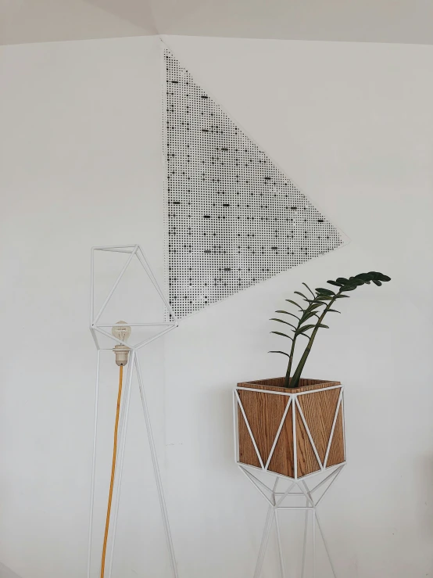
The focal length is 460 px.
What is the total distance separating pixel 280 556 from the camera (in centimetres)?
149

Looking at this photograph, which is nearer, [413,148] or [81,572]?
[81,572]

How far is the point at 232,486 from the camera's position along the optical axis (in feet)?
5.47

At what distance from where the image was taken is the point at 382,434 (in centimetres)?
175

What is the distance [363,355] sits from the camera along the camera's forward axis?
1784mm

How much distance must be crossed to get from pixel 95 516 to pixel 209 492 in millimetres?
403

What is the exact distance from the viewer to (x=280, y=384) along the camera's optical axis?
1.58m

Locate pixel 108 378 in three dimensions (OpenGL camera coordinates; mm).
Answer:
(-390, -321, -1646)

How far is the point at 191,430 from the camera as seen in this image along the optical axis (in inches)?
65.8

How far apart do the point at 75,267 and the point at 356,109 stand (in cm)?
131

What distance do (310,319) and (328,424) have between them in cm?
48

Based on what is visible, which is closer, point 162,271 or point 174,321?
point 174,321

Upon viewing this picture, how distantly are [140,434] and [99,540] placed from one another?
0.38 m

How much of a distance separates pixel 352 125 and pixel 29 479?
5.99 feet

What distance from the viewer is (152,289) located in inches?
66.7

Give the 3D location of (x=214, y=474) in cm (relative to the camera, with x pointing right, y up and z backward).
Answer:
(-1, -67, -166)

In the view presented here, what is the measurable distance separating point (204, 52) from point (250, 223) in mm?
720

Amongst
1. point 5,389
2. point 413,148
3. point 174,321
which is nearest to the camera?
point 174,321

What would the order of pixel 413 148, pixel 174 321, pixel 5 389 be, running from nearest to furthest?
pixel 174 321, pixel 5 389, pixel 413 148

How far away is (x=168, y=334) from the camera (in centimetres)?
169

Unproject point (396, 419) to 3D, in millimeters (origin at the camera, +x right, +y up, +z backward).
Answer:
(698, -505, -1768)

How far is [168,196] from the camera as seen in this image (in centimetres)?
175

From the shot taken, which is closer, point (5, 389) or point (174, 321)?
point (174, 321)
